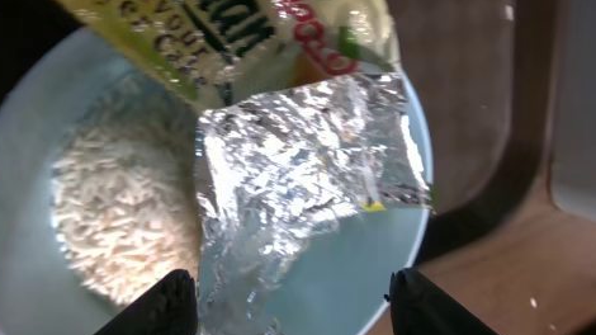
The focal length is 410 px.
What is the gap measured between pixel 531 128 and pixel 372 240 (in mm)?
111

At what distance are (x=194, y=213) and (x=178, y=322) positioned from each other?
5.6cm

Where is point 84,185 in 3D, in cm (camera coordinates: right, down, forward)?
(-6.5, 0.6, 12.4)

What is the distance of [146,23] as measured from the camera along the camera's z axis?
8.0cm

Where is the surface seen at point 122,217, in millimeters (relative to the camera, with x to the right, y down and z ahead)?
(-55, 16, 129)

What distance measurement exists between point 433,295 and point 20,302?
97 millimetres

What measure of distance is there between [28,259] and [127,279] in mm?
31

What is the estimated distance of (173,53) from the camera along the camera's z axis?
0.086 metres

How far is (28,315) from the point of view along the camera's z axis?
0.103 meters

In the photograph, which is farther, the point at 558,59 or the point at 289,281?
the point at 558,59

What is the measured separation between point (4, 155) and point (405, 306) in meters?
0.091

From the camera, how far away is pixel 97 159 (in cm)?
12.6

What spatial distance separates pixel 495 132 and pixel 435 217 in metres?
0.050

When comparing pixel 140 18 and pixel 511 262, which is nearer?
pixel 140 18

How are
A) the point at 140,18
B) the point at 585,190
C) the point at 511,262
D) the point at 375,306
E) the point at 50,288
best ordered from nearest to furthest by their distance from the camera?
the point at 140,18, the point at 50,288, the point at 375,306, the point at 585,190, the point at 511,262

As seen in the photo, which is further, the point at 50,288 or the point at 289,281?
the point at 289,281

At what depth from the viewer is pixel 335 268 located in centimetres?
14.8

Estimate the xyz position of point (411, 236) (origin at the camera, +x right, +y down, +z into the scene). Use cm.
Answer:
(3.6, 2.2, 13.4)

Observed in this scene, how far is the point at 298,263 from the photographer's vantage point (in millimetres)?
154

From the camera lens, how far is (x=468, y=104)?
0.186m

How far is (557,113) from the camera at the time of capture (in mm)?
214

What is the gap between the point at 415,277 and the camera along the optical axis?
0.087 metres

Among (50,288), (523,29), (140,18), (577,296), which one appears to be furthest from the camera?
(577,296)
